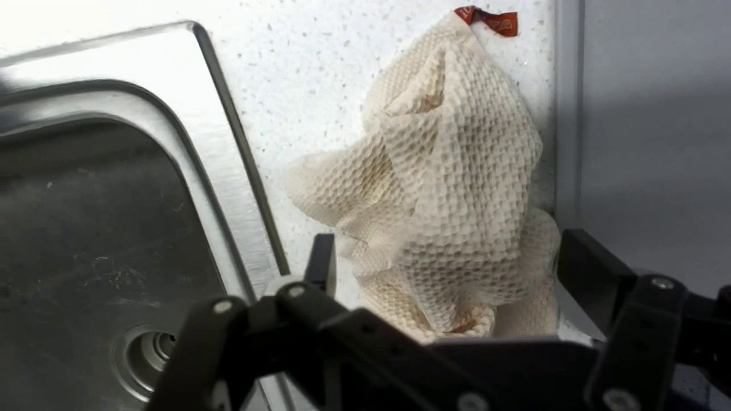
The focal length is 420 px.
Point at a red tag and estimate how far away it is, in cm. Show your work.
Location: (499, 24)
Opposite edges: (460, 17), (517, 25)
Size in pixels = sqrt((517 - 460)^2 + (25 - 17)^2) = 58 px
Real size: about 3.3 cm
Depth = focal length * real size / size in pixels = 420 * 3.3 / 58 = 23.9 cm
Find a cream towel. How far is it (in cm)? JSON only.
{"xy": [474, 188], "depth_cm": 18.4}
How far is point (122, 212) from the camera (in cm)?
41.3
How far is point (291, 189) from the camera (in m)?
0.254
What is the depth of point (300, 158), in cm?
25.8
